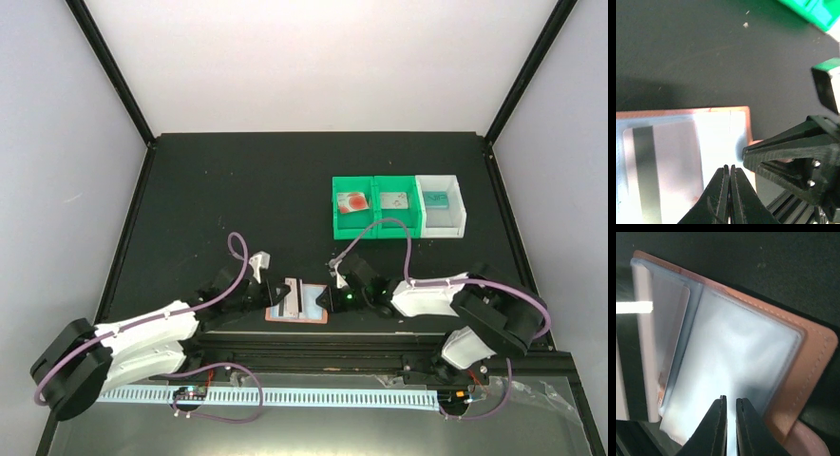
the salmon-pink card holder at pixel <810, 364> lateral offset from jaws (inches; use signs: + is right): 1.2
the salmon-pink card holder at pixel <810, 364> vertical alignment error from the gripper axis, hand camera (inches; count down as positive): -1.1
